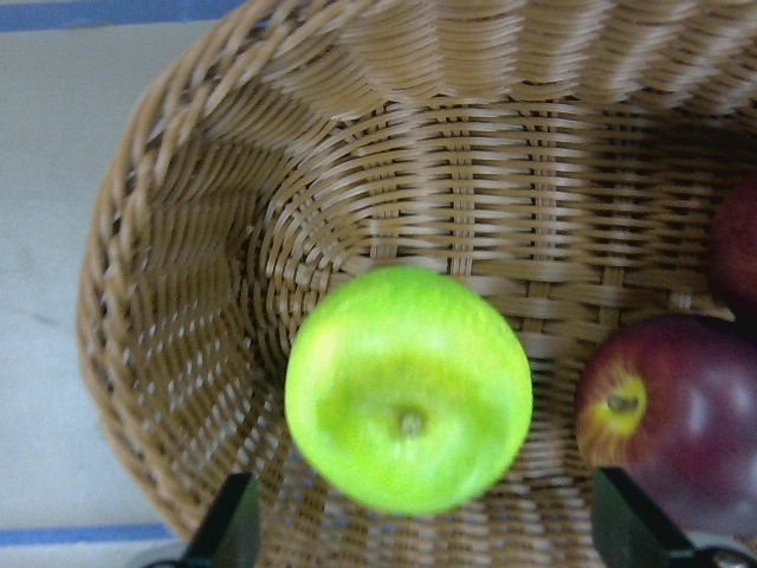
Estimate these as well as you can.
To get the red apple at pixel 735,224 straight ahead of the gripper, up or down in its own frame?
up
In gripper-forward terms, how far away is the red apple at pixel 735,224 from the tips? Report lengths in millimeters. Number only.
42
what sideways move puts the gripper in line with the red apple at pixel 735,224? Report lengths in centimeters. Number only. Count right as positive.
+11.4
